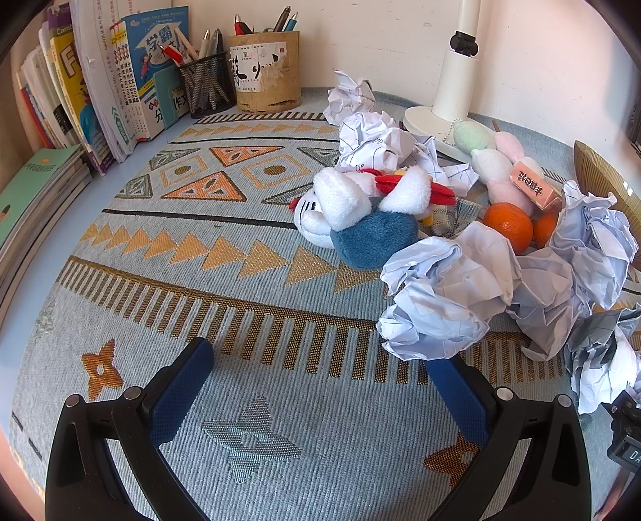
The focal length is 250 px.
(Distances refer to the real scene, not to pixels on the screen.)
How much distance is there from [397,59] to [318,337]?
38.4cm

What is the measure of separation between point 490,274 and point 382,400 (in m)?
0.07

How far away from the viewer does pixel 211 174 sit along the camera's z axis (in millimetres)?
205

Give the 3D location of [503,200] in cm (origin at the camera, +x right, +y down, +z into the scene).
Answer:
(14.7, -4.9, 15.9)

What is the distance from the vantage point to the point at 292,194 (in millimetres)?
182

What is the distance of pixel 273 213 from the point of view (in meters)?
0.17

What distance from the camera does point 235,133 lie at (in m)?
0.26

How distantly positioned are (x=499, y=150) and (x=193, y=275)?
0.29 m

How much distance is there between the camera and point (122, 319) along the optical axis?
0.382 feet

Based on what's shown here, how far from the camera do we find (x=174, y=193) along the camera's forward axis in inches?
7.44

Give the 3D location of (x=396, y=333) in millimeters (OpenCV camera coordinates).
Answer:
(27, 26, 83)

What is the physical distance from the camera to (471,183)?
16.9 cm

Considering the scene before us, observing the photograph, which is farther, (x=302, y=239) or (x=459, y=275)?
(x=302, y=239)

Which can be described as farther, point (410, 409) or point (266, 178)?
point (266, 178)

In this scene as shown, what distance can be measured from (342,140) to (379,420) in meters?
0.16

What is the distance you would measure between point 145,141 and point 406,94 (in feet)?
1.33

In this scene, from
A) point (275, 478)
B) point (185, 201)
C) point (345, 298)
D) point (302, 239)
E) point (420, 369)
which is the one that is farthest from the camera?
point (185, 201)

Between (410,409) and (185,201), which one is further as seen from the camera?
(185,201)

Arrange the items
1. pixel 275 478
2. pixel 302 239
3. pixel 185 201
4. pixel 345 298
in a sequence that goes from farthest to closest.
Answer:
pixel 185 201
pixel 302 239
pixel 345 298
pixel 275 478

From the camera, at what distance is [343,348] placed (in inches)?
4.44

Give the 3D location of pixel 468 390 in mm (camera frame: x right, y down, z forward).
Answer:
(50, 43, 66)

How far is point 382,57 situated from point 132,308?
41.7 centimetres

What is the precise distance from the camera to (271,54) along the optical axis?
0.750 ft
